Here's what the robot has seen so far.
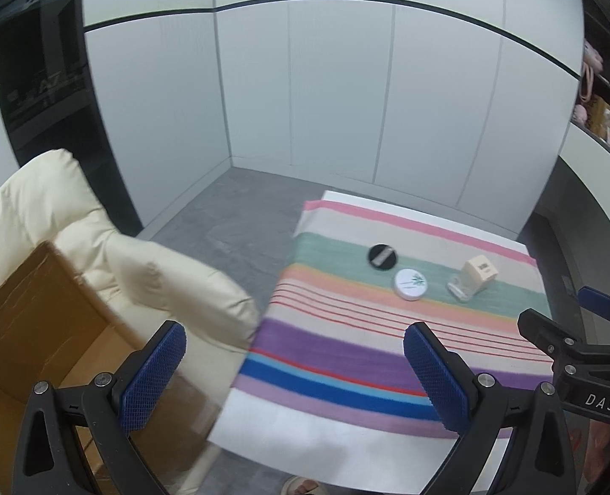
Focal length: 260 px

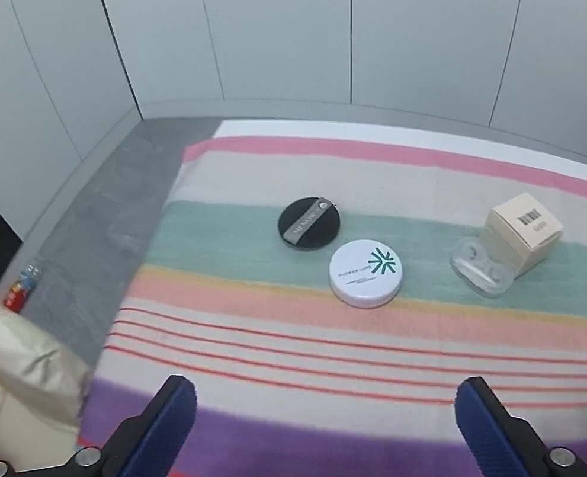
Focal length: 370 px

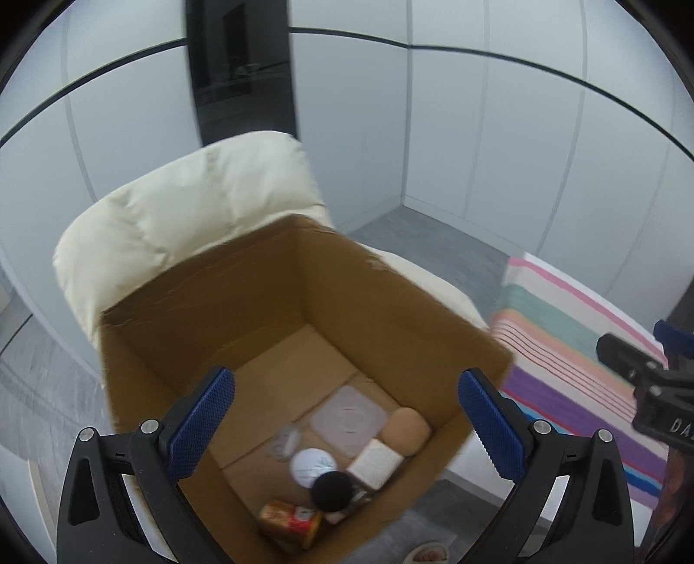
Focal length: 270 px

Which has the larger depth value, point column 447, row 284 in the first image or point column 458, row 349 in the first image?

point column 447, row 284 in the first image

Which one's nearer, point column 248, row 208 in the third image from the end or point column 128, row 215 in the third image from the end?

point column 128, row 215 in the third image from the end

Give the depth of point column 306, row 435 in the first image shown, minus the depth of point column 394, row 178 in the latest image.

-1.21 meters

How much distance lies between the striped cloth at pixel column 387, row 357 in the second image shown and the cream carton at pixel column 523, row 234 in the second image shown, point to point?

roughly 0.15 meters

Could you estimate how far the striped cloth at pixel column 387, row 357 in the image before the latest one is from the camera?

roughly 0.24 meters

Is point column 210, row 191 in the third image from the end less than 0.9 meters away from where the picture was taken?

no

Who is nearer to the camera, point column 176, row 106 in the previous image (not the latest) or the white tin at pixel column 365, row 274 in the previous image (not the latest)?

the white tin at pixel column 365, row 274 in the previous image (not the latest)

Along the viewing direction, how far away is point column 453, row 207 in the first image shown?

roughly 1.21 meters

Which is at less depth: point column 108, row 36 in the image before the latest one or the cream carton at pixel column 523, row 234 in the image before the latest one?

the cream carton at pixel column 523, row 234 in the image before the latest one

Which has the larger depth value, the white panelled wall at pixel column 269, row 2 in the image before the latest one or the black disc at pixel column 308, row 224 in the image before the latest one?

the white panelled wall

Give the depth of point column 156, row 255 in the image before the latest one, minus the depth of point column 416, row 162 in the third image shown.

-1.07 meters

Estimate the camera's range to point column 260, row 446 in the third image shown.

roughly 0.31 meters

